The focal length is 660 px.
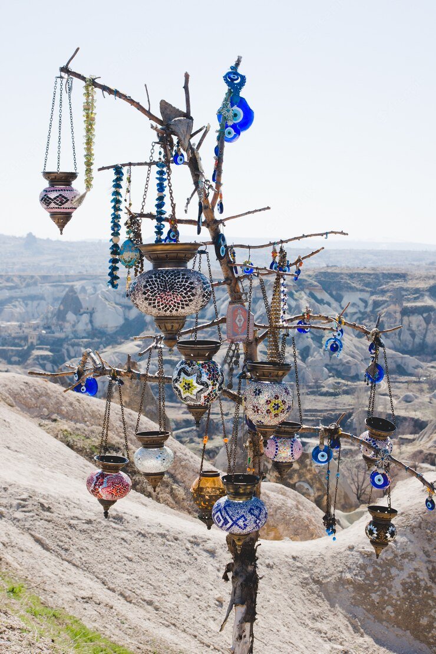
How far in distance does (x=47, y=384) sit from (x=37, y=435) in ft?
11.5

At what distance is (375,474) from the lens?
7039 millimetres

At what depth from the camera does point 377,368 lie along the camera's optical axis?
7094 millimetres

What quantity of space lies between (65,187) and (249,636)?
460 centimetres

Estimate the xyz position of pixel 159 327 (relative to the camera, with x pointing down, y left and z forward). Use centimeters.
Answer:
(1, 49, 560)

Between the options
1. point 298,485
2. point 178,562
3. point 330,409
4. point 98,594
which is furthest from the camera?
point 330,409

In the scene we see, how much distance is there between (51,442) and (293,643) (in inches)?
302

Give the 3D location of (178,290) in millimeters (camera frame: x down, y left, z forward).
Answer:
(-308, 332, 5500)

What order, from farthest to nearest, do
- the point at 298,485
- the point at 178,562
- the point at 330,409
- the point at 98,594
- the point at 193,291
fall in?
the point at 330,409, the point at 298,485, the point at 178,562, the point at 98,594, the point at 193,291

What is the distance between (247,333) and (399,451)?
38.8m

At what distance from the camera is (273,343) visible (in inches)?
265

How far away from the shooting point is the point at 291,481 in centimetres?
2059

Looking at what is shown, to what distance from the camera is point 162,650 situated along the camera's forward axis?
798 centimetres

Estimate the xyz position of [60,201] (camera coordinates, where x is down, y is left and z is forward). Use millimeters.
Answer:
(-1114, 1395, 5828)

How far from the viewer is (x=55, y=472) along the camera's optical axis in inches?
510

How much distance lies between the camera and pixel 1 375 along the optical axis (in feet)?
59.7

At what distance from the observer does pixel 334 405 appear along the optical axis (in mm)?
68500

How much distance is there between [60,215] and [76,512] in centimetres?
589

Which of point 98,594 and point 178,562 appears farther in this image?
point 178,562

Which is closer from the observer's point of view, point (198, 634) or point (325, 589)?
point (198, 634)

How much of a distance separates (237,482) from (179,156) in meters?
2.99

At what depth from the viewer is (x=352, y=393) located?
241 ft
